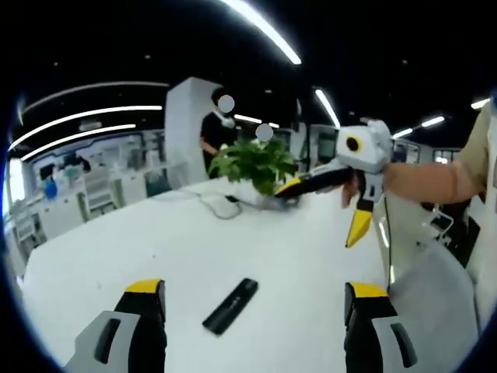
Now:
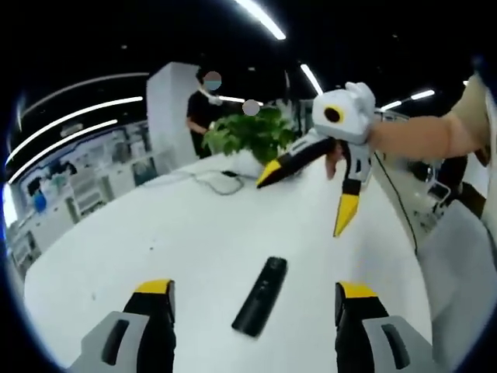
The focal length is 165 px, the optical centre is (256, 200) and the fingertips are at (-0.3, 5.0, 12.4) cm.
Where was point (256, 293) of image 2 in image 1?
[228, 303]
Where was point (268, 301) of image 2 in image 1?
[236, 310]
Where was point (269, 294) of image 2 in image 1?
[237, 305]
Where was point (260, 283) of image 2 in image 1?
[233, 297]
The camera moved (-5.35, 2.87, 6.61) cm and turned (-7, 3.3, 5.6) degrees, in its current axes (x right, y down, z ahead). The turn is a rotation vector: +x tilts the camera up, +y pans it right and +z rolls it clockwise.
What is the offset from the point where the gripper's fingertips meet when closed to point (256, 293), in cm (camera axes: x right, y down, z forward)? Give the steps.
Same point in image 1: (228, 303)
Lens distortion: too large to triangulate
Depth by eye ≈ 22.5 cm
Right of the camera ≈ 0.0 cm
Down from the camera ≈ 14.3 cm
From the fingertips = (right, down, depth) − fingertips = (0.0, 14.3, 22.5) − (-0.3, 5.0, 12.4) = (0.3, 9.3, 10.1) cm
Would the fingertips close on that exact spot? no
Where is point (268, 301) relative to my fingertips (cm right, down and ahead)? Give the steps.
Same point in image 1: (236, 310)
Lens distortion: too large to triangulate
Depth by eye ≈ 21.3 cm
Right of the camera ≈ 1.7 cm
Down from the camera ≈ 15.1 cm
From the fingertips = (right, down, depth) − fingertips = (1.7, 15.1, 21.3) − (-0.3, 5.0, 12.4) = (2.0, 10.1, 8.9) cm
Would the fingertips close on that exact spot? no
